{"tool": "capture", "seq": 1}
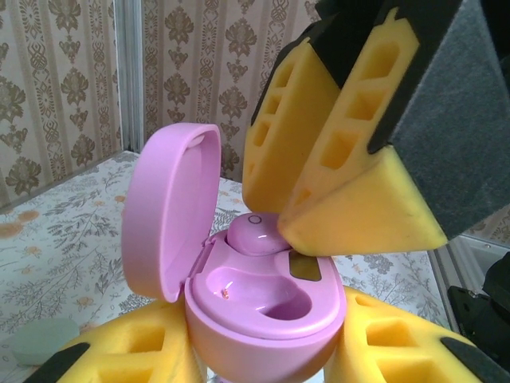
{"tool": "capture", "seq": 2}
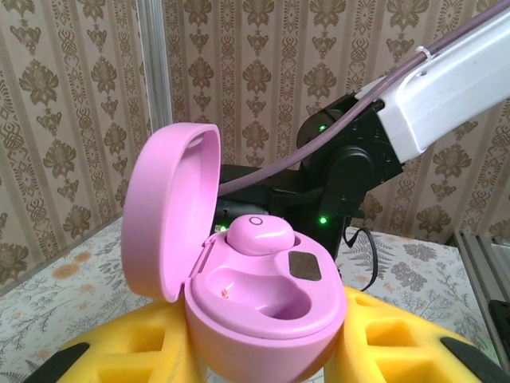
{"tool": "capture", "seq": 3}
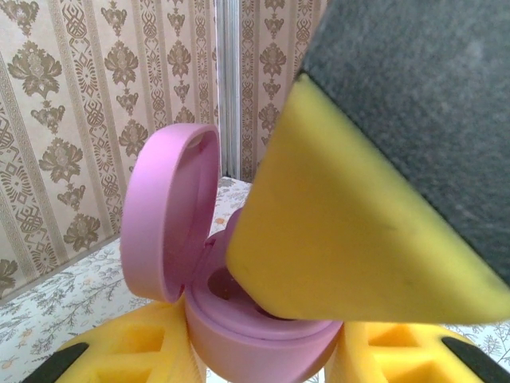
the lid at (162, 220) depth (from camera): 54 millimetres.
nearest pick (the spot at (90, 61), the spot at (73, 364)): The spot at (73, 364).
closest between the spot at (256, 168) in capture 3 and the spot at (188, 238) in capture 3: The spot at (188, 238) in capture 3.
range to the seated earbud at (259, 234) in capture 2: 90 millimetres.
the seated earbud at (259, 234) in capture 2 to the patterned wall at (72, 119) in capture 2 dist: 631 millimetres.
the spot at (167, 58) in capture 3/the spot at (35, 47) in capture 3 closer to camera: The spot at (35, 47) in capture 3.
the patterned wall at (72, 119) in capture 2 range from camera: 590 millimetres.
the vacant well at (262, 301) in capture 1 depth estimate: 79 millimetres.
